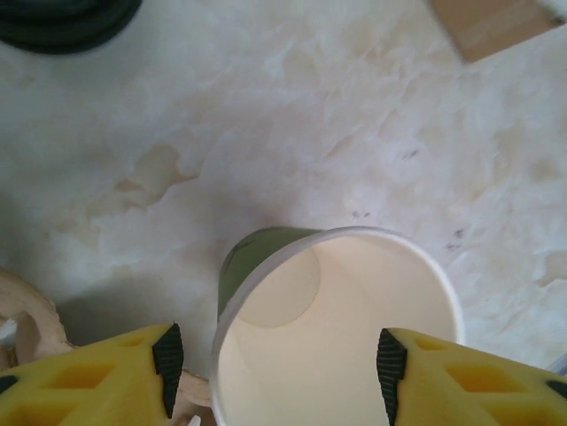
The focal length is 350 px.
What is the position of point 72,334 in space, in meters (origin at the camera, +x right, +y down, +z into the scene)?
(-0.114, 0.066, 0.192)

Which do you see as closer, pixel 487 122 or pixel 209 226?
pixel 209 226

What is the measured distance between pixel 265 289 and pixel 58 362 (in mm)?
152

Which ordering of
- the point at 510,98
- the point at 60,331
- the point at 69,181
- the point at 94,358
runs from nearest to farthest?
the point at 94,358
the point at 60,331
the point at 69,181
the point at 510,98

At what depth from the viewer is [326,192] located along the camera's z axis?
0.221 meters

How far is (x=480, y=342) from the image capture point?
26.2cm

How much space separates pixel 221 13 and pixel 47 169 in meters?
0.127

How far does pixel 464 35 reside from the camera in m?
0.222

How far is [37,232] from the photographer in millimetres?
183

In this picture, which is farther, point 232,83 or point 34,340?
point 232,83

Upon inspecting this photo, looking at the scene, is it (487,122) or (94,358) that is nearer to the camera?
(94,358)

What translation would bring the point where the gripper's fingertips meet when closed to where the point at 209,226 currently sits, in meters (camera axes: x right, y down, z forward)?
(-0.041, -0.028, 0.111)

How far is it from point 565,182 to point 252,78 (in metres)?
0.254

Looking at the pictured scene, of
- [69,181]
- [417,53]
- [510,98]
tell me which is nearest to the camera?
[69,181]

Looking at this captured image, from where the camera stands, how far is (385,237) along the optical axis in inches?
4.62

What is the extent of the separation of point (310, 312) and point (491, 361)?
154 millimetres

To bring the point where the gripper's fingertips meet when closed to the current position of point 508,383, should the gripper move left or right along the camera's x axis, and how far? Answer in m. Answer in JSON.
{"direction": "right", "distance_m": 0.043}

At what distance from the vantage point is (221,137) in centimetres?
20.2

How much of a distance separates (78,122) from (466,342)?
29.6cm

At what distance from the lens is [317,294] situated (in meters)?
0.225

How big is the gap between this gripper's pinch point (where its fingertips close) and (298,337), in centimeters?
11.8

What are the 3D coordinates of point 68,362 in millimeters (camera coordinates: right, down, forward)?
(-43, 30, 71)

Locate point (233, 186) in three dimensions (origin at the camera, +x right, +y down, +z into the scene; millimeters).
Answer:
(-26, -17, 206)

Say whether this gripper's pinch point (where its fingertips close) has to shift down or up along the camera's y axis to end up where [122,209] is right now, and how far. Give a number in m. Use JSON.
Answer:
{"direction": "up", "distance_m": 0.038}

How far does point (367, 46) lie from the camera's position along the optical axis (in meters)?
0.219

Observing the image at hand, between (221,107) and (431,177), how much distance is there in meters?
0.148

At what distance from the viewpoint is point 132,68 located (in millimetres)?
187
